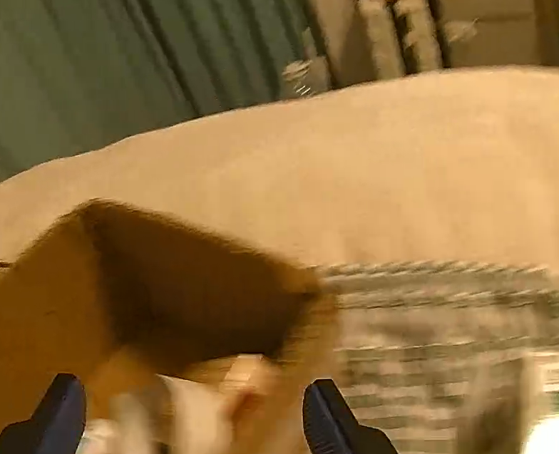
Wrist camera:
The image puts the spot at pixel 313,236 at a depth of 40 cm.
In camera coordinates, the spot at pixel 485,129 has a depth of 43 cm.
The depth of the spot at pixel 186,101 is 234 cm.
